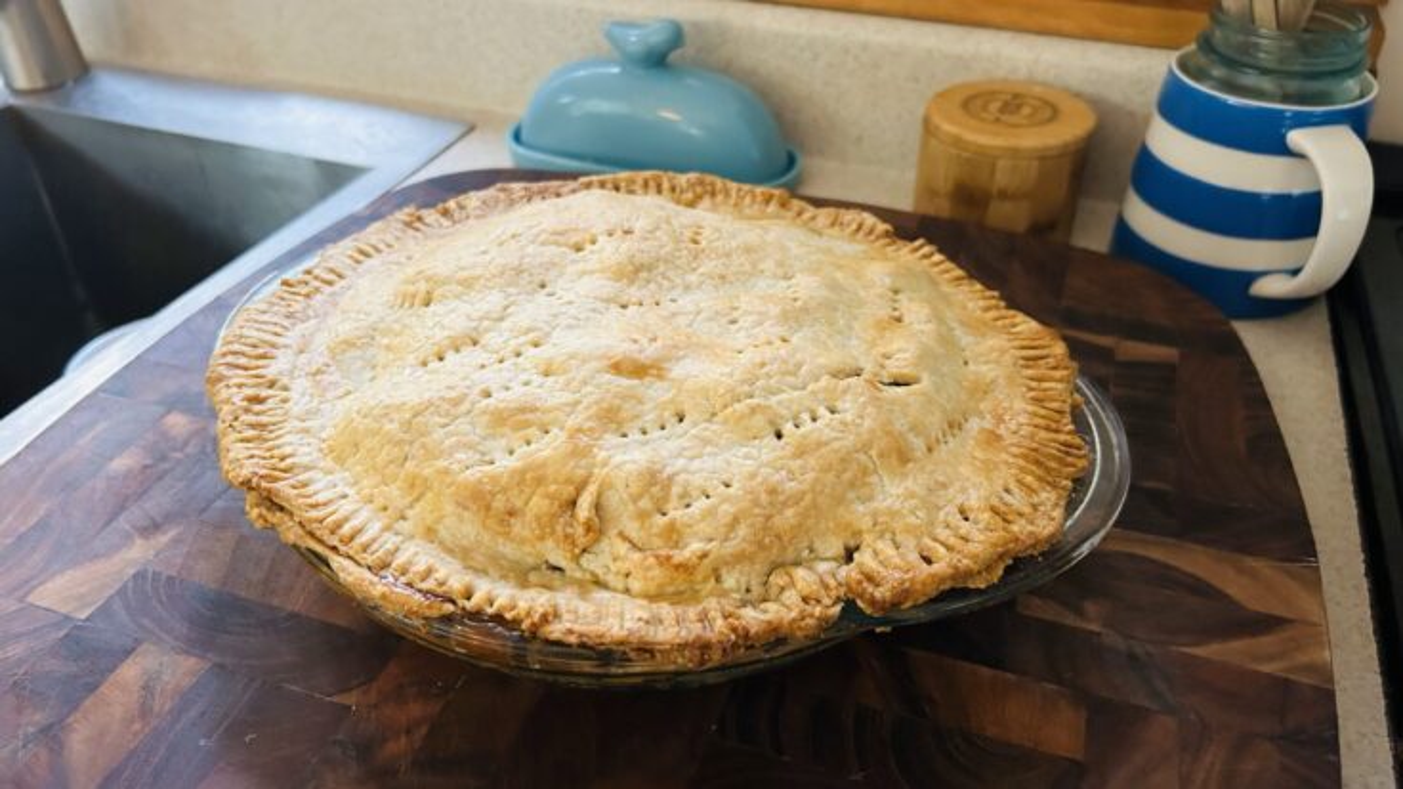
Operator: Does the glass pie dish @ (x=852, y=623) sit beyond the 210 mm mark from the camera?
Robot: Yep.
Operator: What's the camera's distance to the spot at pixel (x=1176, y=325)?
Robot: 61.0 cm.
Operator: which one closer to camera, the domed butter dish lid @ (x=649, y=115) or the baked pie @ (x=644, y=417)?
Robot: The baked pie.
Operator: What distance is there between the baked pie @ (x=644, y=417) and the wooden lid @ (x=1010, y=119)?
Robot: 27.2 cm.
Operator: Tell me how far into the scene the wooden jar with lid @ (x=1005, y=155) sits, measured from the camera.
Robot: 64.1 cm.
